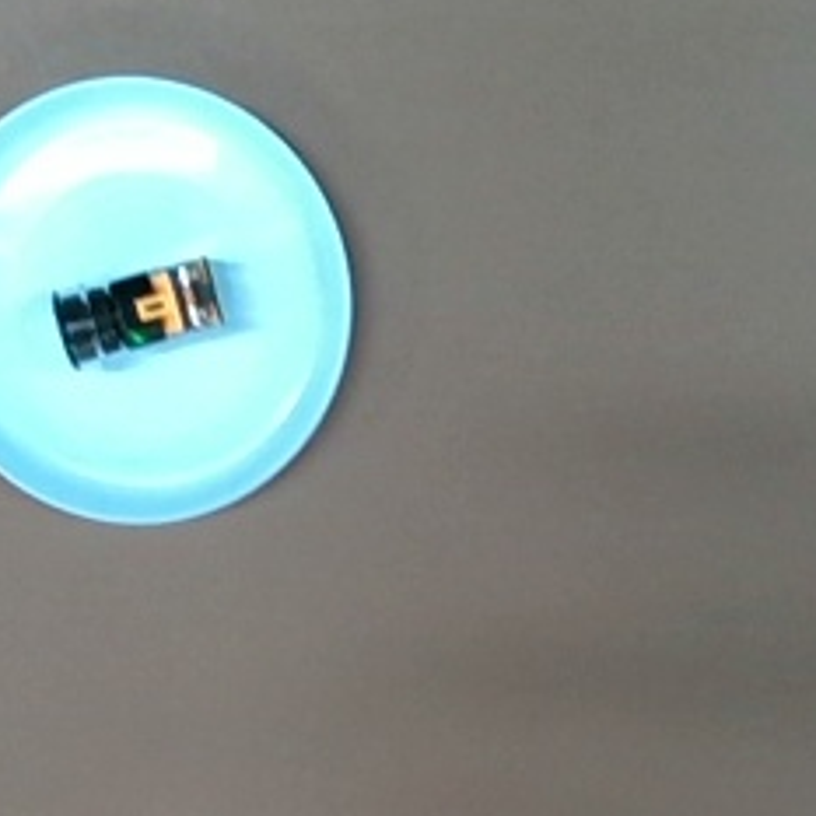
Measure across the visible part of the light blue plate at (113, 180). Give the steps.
True span ≈ 18.6 cm
Opposite edges: (133, 78), (133, 523)
Span in the image = 523 − 78 = 445 px
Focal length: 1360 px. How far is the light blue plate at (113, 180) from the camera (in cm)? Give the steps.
Depth = focal length × true span / span in the image = 1360 × 18.6 / 445 = 56.8 cm
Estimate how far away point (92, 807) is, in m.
0.657
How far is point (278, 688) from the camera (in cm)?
63.6
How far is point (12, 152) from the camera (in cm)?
56.8
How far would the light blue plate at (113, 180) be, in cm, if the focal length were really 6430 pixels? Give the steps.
Depth = focal length × true span / span in the image = 6430 × 18.6 / 445 = 268.8 cm
